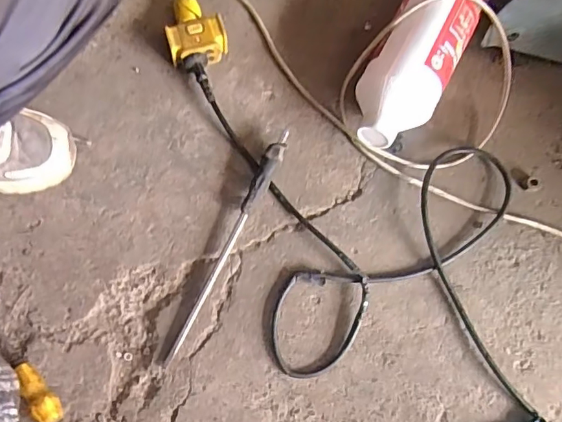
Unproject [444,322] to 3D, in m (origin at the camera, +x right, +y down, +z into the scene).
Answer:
(0.197, 0.137, 0.593)

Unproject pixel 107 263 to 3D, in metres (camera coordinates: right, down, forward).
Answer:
(-0.221, 0.066, 0.573)

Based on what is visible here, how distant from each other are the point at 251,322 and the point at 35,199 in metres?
0.320

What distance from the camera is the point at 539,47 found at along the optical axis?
658 millimetres

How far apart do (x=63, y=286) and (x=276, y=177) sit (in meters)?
0.305

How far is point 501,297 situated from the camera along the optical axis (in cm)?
60.9

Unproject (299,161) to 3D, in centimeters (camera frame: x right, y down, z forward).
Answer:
(2.2, -6.3, 62.9)

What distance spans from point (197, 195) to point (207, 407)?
0.263 meters

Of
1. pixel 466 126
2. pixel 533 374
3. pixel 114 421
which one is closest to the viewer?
pixel 114 421

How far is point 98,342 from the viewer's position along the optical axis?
1.806ft

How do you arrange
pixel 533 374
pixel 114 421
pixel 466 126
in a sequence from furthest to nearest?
pixel 466 126
pixel 533 374
pixel 114 421

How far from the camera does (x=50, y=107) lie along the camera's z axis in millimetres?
618

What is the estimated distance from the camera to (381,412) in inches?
21.99

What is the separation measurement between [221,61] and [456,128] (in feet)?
1.054

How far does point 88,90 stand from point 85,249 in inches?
8.66

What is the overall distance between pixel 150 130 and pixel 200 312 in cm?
25.0

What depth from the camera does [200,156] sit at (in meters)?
0.616

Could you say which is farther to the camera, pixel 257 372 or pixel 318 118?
pixel 318 118

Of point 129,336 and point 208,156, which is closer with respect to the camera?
point 129,336

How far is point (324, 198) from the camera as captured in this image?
0.621 metres

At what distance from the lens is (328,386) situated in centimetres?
55.9

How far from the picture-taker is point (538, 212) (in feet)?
2.097
